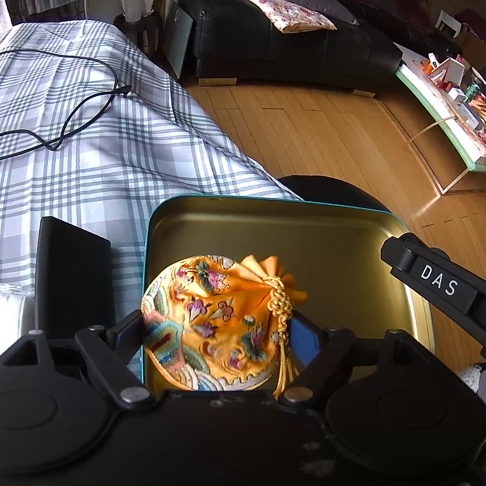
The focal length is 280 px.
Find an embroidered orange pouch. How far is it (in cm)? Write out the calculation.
Pixel: (211, 322)
Edges: (142, 315), (288, 328)
Apparent size = √((288 - 142)² + (328 - 315)²) = 147 px
Physical size ≈ 6.8 cm
Distance = focal length · physical size / apparent size = 280 · 6.8 / 147 = 13.0 cm
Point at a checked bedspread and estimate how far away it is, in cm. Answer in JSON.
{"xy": [62, 157], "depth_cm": 28.2}
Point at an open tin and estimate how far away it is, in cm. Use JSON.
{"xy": [323, 239], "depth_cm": 29.5}
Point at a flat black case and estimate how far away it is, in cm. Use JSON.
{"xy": [73, 277], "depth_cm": 18.6}
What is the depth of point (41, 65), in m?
0.365
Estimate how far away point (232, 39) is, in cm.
76.2
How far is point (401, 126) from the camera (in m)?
1.092
